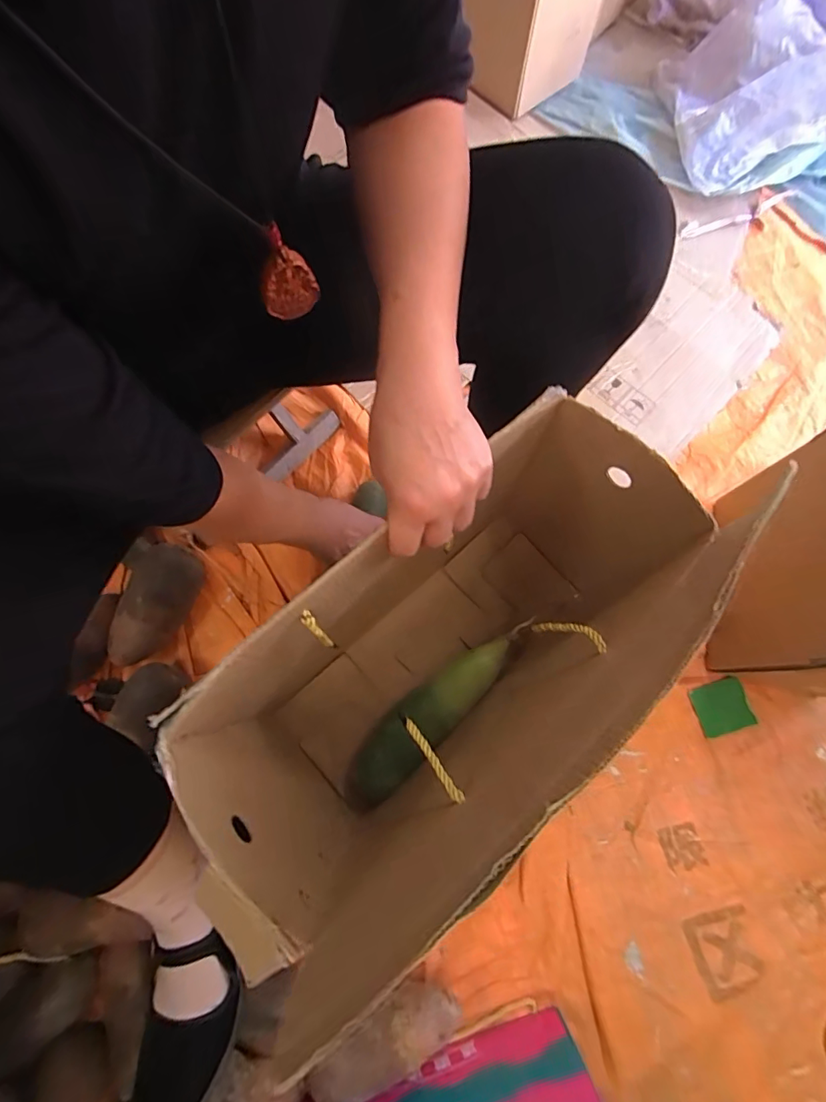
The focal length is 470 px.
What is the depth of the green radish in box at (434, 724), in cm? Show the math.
Opposite edges: (347, 799), (508, 637)
Actual size ≈ 23.8 cm
Apparent size = sqrt((508 - 347)^2 + (799 - 637)^2) = 228 px
Distance from the camera = focal length * actual size / apparent size = 470 * 23.8 / 228 = 49.1 cm
